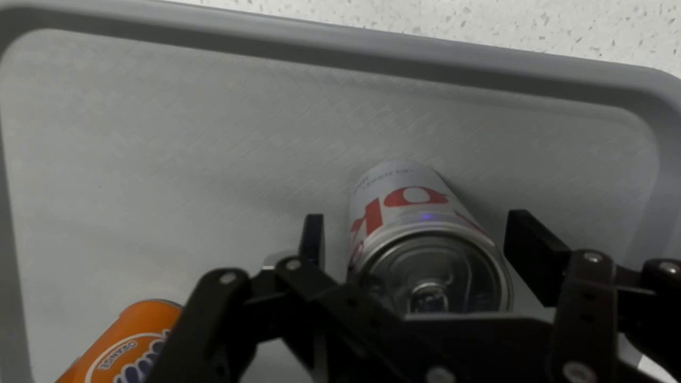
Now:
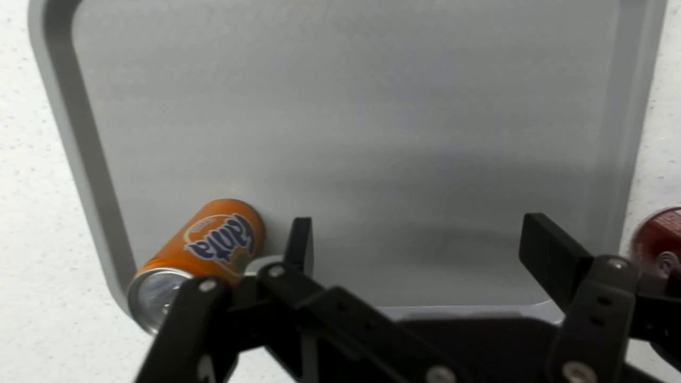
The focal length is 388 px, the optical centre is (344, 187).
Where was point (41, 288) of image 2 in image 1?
out of view
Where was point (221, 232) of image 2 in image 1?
[140, 369]
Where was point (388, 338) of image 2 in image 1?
on the gripper
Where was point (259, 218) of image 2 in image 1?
hidden
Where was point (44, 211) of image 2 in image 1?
out of view
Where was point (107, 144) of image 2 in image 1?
[18, 212]
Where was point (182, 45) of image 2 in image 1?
[138, 115]
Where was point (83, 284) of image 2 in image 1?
out of view
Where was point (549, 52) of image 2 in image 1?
[571, 206]
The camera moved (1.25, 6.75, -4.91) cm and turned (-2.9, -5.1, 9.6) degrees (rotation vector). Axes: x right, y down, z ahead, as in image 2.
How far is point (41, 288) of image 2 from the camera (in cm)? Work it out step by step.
Match in image 1: out of view, so can't triangulate
Estimated depth ≈ 36.1 cm
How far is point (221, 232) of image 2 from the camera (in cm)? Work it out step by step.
Match in image 1: (140, 369)
Lens distortion: small
With the camera's turn undone = (140, 369) rotated by (2.9, 5.1, -9.6) degrees = (215, 366)
Parallax in y = 366 - 232 = 134 px
Pixels from centre = 366 - 187 = 179 px
Depth = (focal length · move down - pixels from centre · move ahead) / parallax = (388 · 6.75 - 179 · (-4.91)) / 134 = (2619 - (-878.89)) / 134 = 3497.89 / 134 = 26.1 cm
